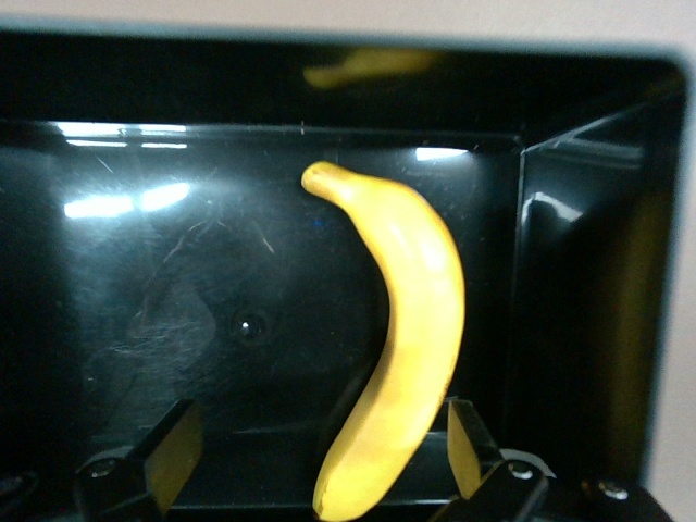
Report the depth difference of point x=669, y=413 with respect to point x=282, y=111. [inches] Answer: -1.9 inches
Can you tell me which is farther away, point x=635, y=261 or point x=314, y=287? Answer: point x=314, y=287
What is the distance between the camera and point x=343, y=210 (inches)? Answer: 9.1 inches
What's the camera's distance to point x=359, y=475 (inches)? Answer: 8.3 inches
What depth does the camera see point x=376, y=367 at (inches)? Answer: 8.6 inches
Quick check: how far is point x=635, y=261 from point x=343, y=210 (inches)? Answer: 5.4 inches
